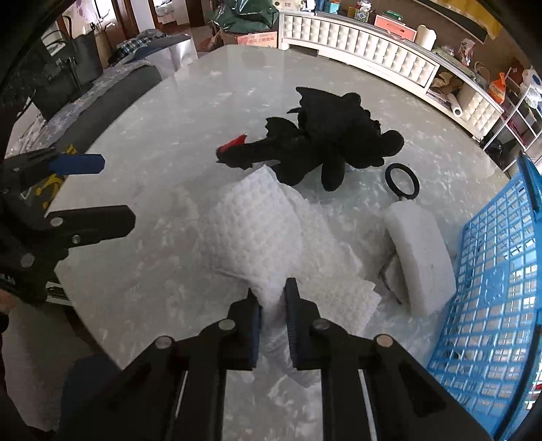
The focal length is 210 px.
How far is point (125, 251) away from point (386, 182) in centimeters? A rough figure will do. 27 cm
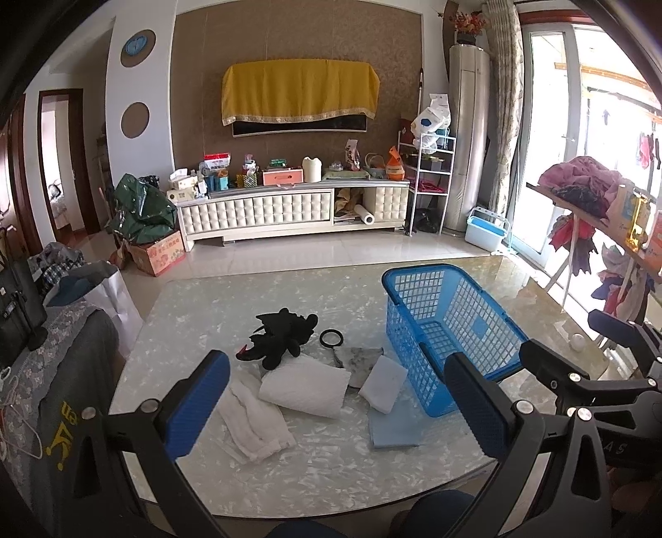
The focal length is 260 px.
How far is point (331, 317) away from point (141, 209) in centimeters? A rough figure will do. 159 cm
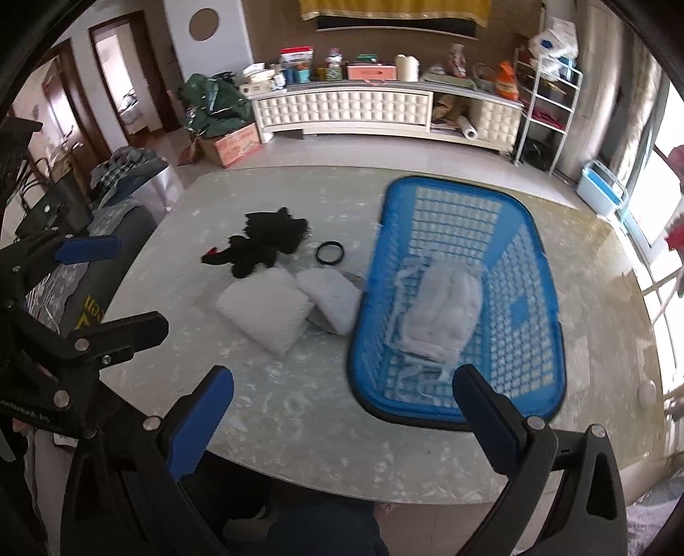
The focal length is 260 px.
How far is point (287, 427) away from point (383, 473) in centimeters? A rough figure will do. 12 cm
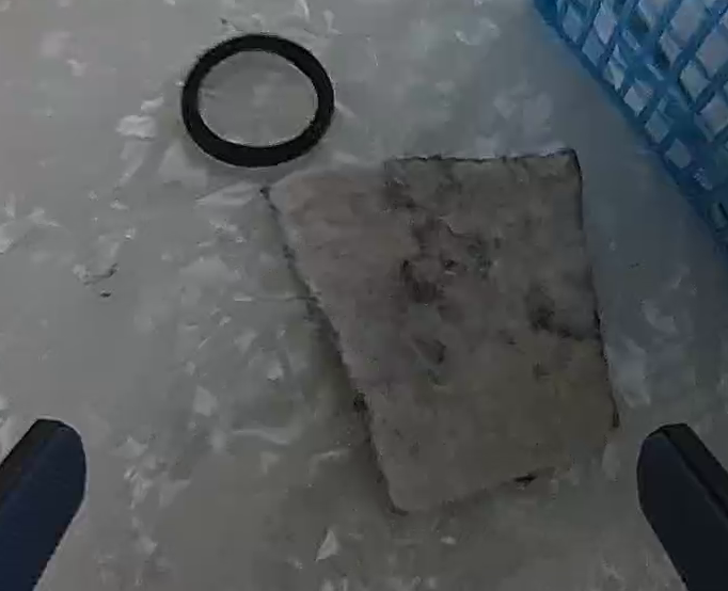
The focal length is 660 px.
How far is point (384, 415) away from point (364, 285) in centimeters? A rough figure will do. 4 cm
